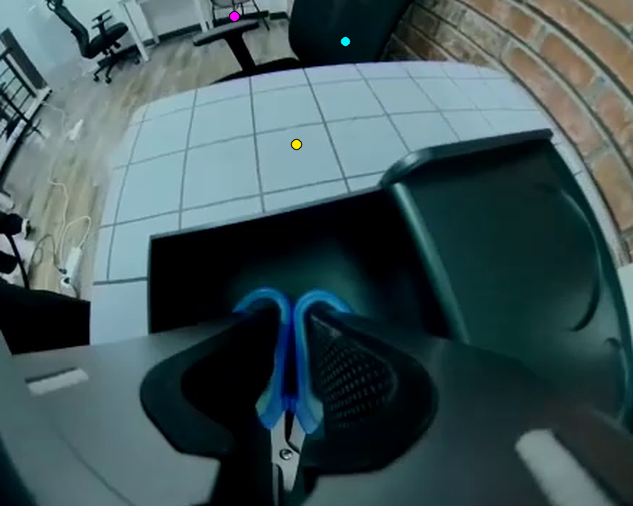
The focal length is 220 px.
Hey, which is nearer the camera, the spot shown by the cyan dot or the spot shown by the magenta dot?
The spot shown by the cyan dot, I think.
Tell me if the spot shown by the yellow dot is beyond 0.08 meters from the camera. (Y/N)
Y
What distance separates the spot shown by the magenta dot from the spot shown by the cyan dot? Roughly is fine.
Just about 2.29 meters.
